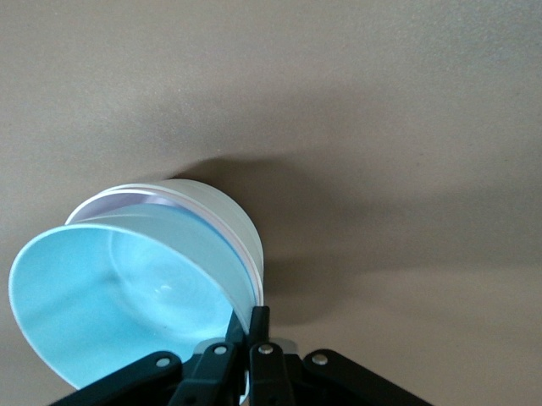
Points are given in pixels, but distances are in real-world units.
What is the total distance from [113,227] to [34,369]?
282mm

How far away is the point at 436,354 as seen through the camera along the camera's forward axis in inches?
8.79

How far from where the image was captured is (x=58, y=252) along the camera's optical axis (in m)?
0.157

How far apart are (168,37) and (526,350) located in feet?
0.950

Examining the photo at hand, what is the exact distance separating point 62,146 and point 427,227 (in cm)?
24.5

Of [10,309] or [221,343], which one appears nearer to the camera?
[221,343]

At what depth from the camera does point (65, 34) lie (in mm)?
195

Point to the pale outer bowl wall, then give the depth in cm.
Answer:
[223, 222], 15.7 cm

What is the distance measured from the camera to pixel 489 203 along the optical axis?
7.10 inches

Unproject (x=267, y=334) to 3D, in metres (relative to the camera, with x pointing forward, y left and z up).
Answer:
(0.134, 0.002, -0.053)

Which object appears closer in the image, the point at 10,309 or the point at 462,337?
the point at 462,337

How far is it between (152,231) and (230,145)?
0.284 feet

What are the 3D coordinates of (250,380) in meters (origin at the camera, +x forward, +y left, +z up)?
(0.095, 0.007, -0.051)

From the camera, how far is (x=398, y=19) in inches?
6.24

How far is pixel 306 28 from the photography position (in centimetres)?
16.9

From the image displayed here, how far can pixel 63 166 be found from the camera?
0.754ft

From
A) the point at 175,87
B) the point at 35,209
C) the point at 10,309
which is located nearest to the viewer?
the point at 175,87

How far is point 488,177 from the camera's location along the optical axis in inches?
6.91
